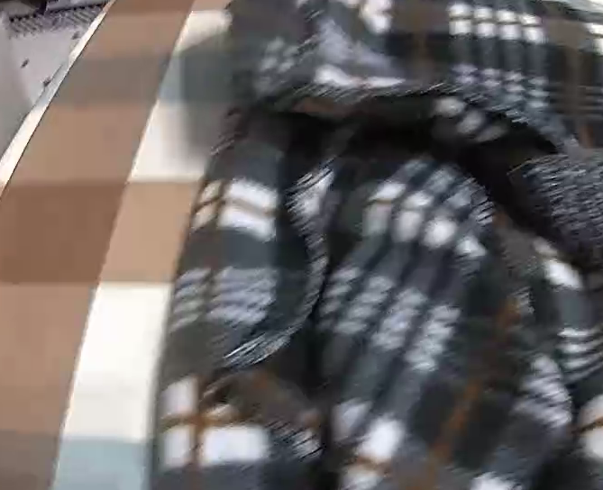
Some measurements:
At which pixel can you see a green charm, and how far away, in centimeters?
There isn't a green charm in this view.
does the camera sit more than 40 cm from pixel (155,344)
no
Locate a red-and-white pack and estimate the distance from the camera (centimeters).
This photo doesn't show any red-and-white pack.
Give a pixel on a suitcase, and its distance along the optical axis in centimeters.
I don't see the suitcase anywhere in the frame.
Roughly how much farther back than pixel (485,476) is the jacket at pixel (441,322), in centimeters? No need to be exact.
That's about 4 cm.
